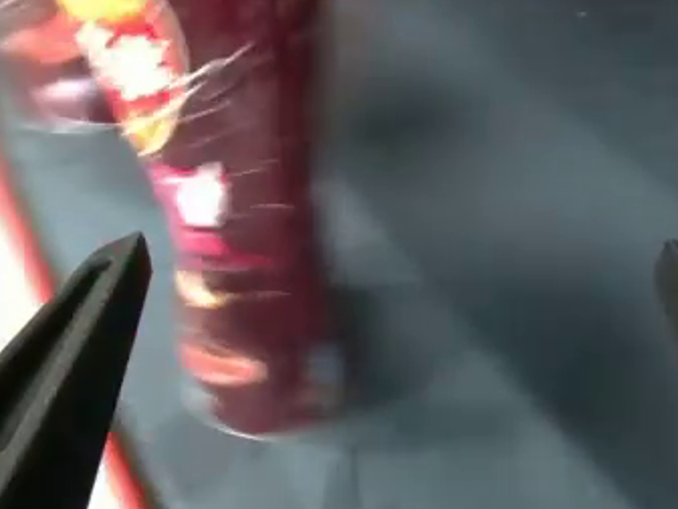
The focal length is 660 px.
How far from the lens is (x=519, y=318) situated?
0.305 meters

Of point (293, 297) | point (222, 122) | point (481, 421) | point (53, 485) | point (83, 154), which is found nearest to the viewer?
point (53, 485)

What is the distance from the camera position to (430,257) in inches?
13.00

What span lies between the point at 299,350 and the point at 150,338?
0.093 meters

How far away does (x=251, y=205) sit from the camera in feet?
0.576

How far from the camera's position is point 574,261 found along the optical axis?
329mm

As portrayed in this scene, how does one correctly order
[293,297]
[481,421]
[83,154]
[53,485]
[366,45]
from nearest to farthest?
[53,485] → [293,297] → [481,421] → [83,154] → [366,45]

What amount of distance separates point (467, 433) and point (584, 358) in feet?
0.224

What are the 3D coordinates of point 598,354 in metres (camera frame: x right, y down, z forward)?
(0.117, 0.045, 0.291)

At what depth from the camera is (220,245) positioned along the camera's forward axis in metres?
0.185

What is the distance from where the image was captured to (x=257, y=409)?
0.819 ft

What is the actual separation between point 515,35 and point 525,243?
6.28 inches

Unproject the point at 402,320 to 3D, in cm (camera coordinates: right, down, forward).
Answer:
(2.9, 3.0, 30.3)

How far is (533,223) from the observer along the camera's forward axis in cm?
34.8

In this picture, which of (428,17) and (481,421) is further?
(428,17)

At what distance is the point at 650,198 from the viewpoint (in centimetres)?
35.3

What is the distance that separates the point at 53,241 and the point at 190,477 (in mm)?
148

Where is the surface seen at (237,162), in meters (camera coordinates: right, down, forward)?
(-0.025, -0.023, 0.165)

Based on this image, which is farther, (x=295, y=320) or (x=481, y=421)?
(x=481, y=421)

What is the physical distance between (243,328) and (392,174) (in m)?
0.182

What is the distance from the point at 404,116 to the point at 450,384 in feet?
0.631

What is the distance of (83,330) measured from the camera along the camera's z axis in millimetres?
97

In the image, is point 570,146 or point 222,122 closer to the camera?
point 222,122
